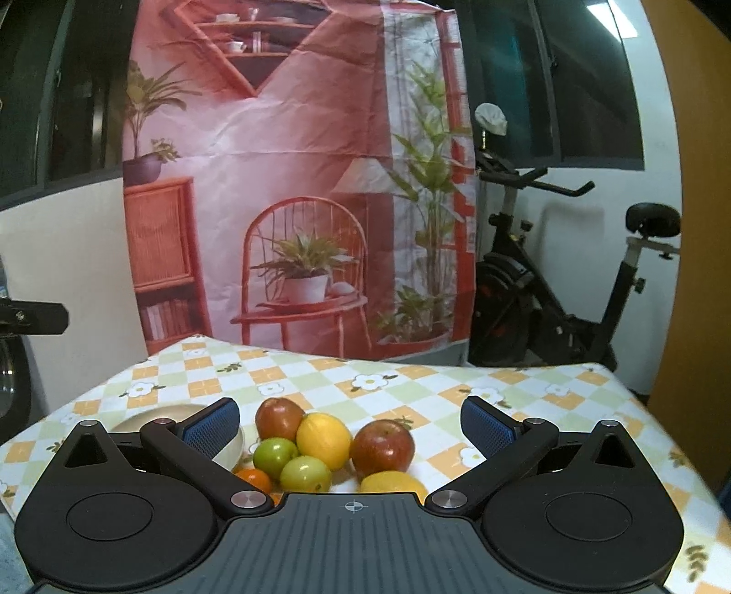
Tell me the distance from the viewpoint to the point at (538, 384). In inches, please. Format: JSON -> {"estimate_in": 18.9}
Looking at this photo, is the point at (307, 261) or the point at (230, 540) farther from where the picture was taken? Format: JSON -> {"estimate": "point at (307, 261)"}
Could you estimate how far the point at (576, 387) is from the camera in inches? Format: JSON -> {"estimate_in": 17.7}
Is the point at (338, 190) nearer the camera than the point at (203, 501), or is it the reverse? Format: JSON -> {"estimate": "point at (203, 501)"}
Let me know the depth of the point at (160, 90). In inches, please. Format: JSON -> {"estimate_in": 27.7}
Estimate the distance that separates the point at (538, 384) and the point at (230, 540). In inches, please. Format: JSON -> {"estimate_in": 21.4}
